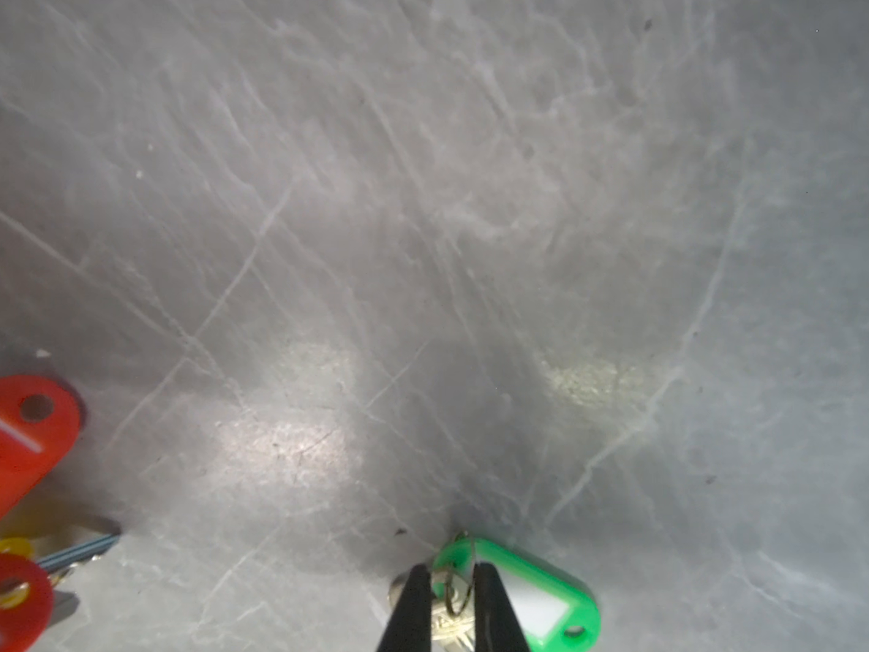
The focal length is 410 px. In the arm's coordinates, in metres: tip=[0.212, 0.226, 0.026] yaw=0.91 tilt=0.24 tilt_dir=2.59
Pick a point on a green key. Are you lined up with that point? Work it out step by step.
Green key: at (540, 608)
Where the gripper would land: (448, 552)
Offset right in the picture ≈ 0.024 m
Offset up in the picture ≈ -0.016 m
Picture right, in the arm's axes = (cos(yaw), sin(yaw)) = (cos(0.91), sin(0.91)) = (0.614, 0.790)
Picture up, in the arm's axes = (-sin(yaw), cos(yaw)) = (-0.790, 0.614)
Move = offset right · picture right + offset up · picture up = 0.024 · (0.614, 0.790) + (-0.016) · (-0.790, 0.614) = (0.027, 0.009) m
Goal = tip + move = (0.212, 0.226) + (0.027, 0.009) = (0.239, 0.235) m
Distance to move = √(0.027² + 0.009²) = 0.028 m
Lined up (within 0.02 m)? 0.028 ≥ 0.02, so no
